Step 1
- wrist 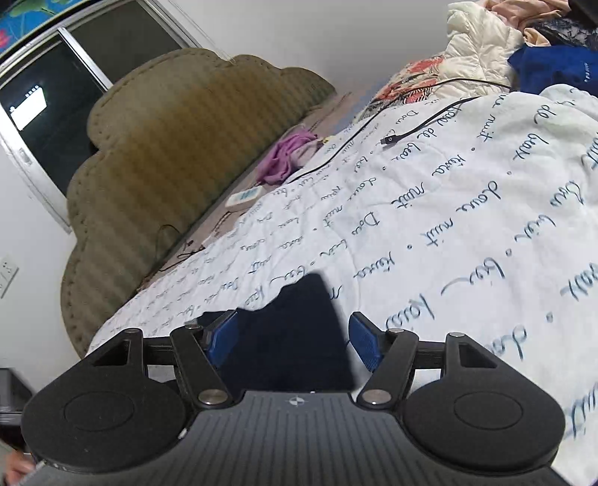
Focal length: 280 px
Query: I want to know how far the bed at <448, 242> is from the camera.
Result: Roughly 0.213 metres.
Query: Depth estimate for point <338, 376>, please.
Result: Roughly 0.177 metres from the viewpoint.
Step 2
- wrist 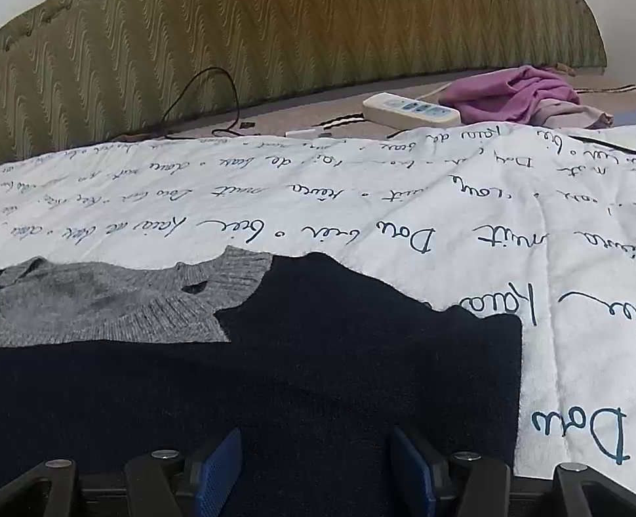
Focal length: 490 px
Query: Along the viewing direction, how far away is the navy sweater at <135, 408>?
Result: 0.142 metres from the camera.
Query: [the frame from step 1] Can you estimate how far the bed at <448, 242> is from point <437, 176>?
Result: Roughly 0.095 metres in a straight line.
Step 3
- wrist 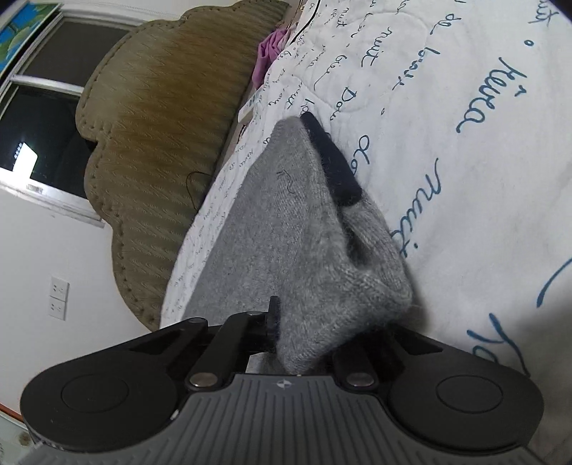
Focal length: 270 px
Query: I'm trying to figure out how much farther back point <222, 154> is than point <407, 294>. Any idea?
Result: Point <222, 154> sits 0.989 metres further back.
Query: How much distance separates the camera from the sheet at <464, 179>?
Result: 0.079 metres or so.
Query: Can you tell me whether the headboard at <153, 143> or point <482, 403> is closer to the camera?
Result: point <482, 403>
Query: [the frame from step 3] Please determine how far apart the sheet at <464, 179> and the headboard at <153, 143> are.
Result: Around 1.136 metres, point to point.
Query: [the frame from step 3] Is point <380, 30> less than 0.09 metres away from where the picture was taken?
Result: No
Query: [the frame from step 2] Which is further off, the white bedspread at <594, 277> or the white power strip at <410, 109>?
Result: The more distant is the white power strip.
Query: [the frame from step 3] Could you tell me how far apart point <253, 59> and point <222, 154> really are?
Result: About 0.609 metres, straight-line.
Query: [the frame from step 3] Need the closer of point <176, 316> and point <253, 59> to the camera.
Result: That would be point <176, 316>.
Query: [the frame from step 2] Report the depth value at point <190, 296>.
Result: Estimated at 0.225 metres.
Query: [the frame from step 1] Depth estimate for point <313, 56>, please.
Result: Roughly 1.545 metres.
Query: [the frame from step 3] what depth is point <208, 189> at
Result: It's about 1.058 metres away.
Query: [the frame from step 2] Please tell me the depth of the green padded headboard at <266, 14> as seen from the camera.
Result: I'd say 0.941 metres.
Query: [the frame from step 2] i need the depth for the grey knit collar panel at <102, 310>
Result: Depth: 0.226 metres.
